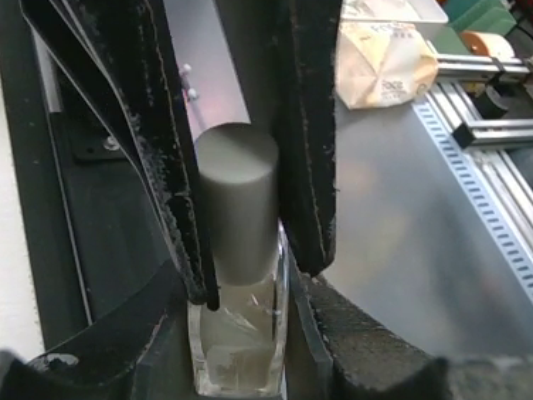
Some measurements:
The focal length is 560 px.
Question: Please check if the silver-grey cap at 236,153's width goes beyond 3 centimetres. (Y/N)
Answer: N.

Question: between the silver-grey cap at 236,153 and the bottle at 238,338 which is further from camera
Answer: The bottle.

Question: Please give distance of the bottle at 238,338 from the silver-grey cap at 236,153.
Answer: 44 millimetres.

